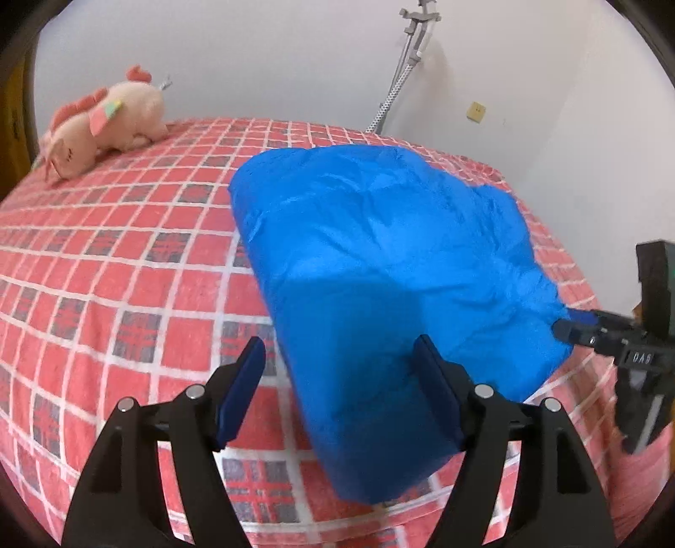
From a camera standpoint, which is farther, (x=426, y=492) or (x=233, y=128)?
(x=233, y=128)

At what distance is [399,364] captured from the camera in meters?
0.112

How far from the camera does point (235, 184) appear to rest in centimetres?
22.4

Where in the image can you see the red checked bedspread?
(106, 261)

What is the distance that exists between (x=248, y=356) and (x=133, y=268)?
0.192 metres

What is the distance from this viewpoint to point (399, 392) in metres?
0.104

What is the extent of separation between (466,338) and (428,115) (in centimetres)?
112.2

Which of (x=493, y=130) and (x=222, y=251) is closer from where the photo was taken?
(x=222, y=251)

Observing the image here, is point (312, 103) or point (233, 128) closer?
point (233, 128)

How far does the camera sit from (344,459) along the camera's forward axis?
9.3 cm

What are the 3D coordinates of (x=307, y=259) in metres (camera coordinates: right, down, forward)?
(-0.018, -0.010, 0.145)

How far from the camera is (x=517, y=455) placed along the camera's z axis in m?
0.151

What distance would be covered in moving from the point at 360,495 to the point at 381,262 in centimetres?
12.6

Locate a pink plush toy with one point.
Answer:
(101,127)

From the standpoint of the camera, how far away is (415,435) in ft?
0.309

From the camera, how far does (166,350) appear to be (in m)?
0.154

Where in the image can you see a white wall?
(274,55)

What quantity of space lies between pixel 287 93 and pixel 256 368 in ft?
3.336

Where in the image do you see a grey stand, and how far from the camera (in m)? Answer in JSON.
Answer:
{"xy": [405, 63], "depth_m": 0.621}

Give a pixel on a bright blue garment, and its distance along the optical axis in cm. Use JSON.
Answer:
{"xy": [380, 270], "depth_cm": 14.4}

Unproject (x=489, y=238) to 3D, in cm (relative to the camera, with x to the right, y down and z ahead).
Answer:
(11.8, -3.1, 17.9)

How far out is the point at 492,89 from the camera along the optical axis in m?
0.793
